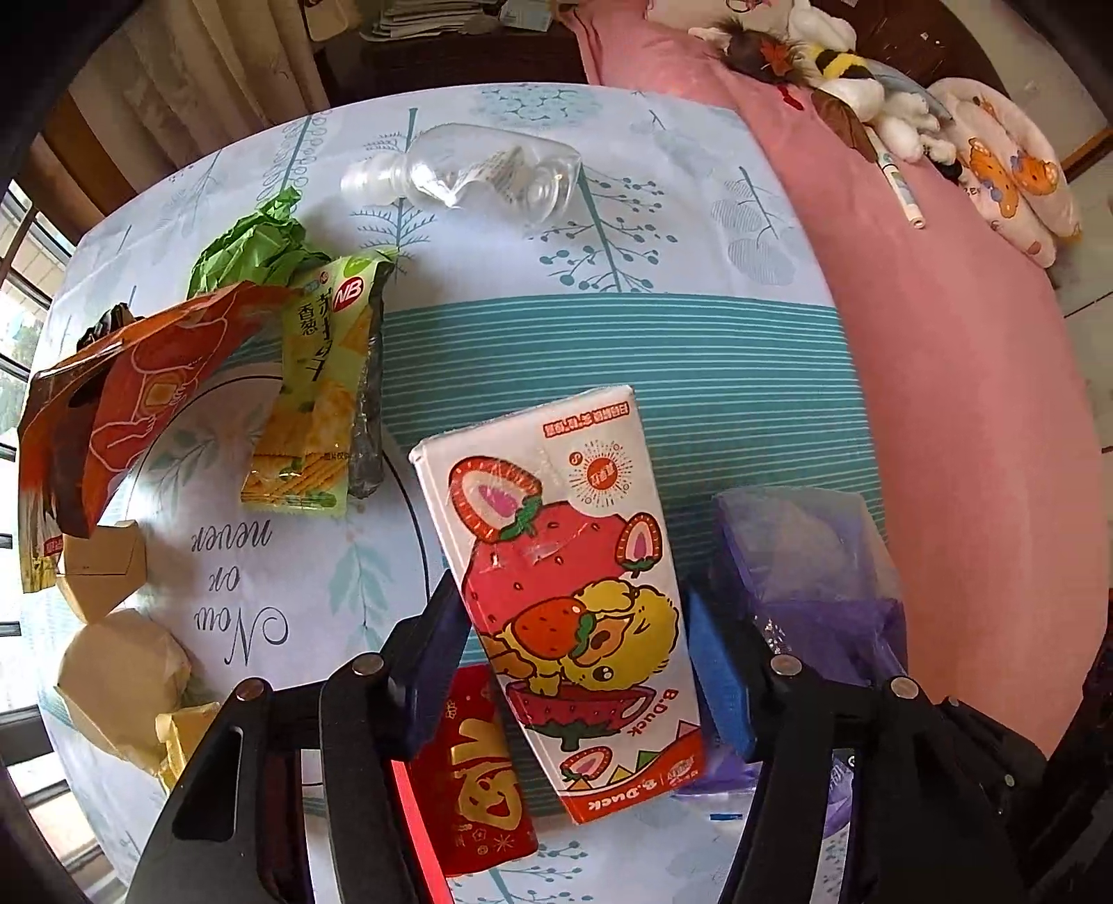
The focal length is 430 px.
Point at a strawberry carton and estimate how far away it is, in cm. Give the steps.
Position in the image: (564, 592)
Endpoints: (480, 637), (678, 580)
Size in pixels = sqrt((678 - 480)^2 + (637 - 580)^2) = 206 px
Real size: about 4.9 cm
Distance = focal length * real size / size in pixels = 430 * 4.9 / 206 = 10.2 cm
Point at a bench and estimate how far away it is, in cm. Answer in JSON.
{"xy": [627, 348], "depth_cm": 17.7}
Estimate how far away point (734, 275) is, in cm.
19.4
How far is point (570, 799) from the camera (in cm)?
9.9
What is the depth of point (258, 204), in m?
0.168
